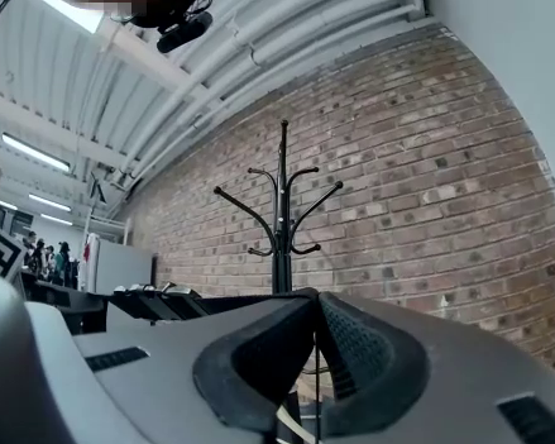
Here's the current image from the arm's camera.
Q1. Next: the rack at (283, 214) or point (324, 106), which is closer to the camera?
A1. the rack at (283, 214)

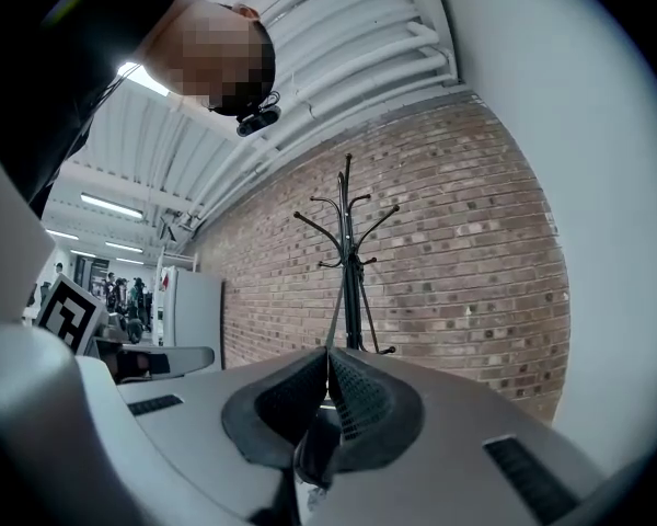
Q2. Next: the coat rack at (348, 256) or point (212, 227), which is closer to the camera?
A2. the coat rack at (348, 256)

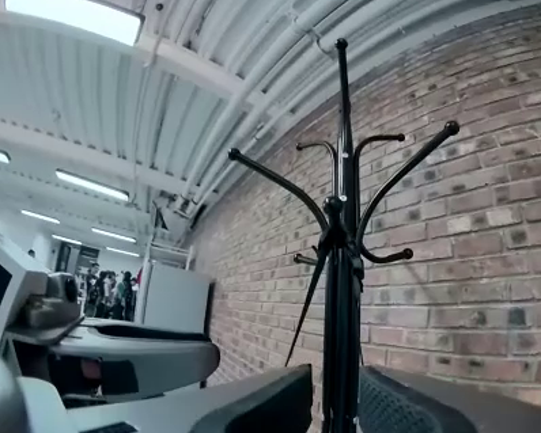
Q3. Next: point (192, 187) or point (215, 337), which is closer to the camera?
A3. point (215, 337)

